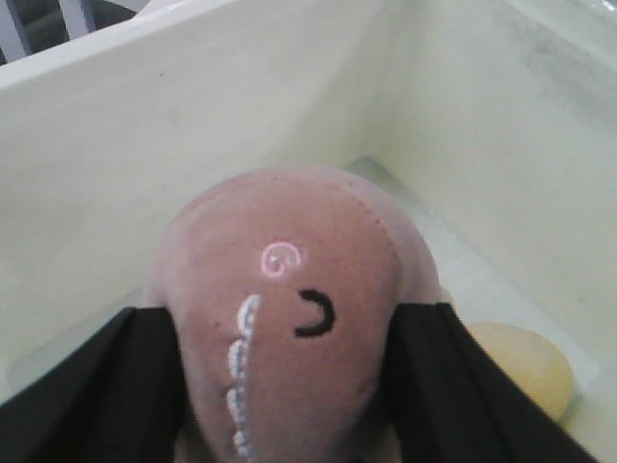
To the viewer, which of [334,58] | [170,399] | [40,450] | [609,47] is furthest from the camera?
[334,58]

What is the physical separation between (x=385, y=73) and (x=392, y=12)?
0.176ft

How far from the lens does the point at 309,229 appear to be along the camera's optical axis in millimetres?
101

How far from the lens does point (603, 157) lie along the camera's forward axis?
0.949ft

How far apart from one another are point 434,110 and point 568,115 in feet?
0.32

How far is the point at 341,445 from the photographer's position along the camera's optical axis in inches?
3.81

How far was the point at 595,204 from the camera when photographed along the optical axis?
1.022ft

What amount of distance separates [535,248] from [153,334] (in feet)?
1.04

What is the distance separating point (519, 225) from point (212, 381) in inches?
12.36

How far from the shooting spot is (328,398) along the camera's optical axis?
0.307 feet

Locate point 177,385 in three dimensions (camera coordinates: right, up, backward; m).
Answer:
(-0.023, -0.026, -0.096)

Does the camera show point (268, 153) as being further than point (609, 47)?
Yes

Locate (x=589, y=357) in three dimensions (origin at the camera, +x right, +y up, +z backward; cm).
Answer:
(18.0, -8.0, -37.0)

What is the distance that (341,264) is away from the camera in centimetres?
10.0

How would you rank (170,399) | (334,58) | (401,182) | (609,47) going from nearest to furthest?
(170,399)
(609,47)
(334,58)
(401,182)

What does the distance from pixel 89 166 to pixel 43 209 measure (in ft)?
0.10

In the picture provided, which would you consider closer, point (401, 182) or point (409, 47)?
point (409, 47)

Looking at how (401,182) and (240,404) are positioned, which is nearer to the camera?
(240,404)

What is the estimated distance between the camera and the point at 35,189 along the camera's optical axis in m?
0.24

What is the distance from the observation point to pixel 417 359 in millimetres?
90

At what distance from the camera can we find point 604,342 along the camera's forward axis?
355mm

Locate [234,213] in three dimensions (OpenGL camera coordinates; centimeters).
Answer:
(-1.4, 0.4, -10.5)

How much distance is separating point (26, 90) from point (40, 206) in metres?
0.07
